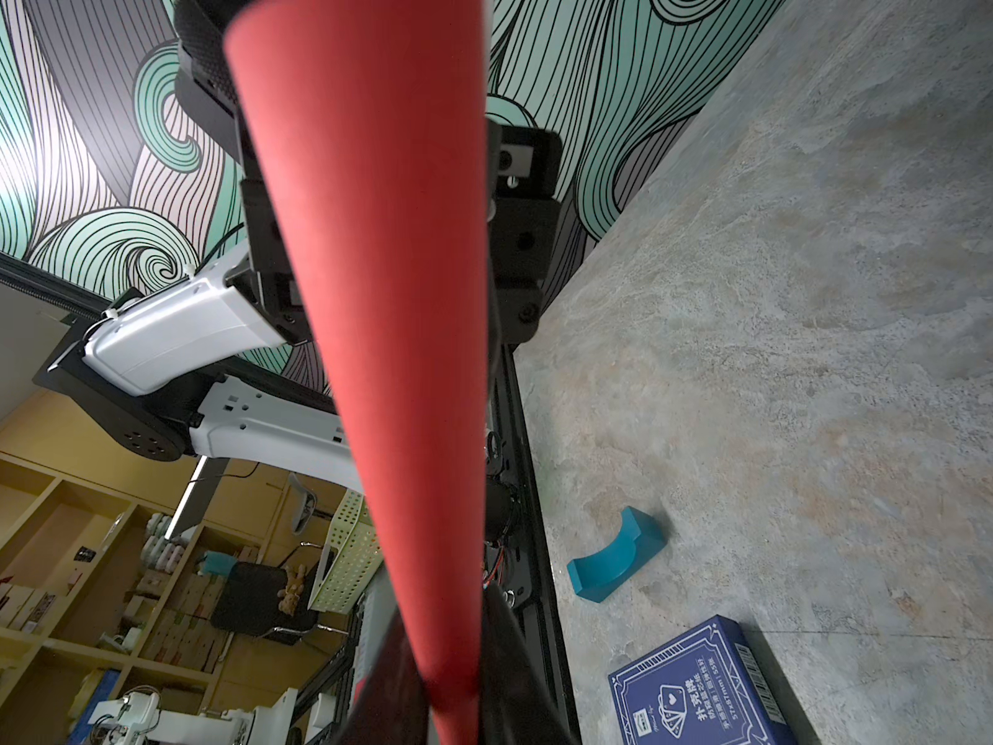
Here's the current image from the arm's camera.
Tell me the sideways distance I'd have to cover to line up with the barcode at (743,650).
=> 0.161 metres to the right
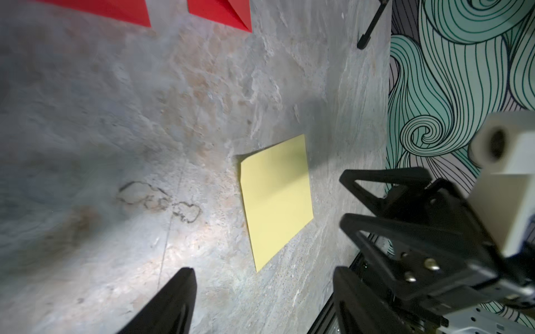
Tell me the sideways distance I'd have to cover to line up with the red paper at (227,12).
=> 0.030 metres to the left
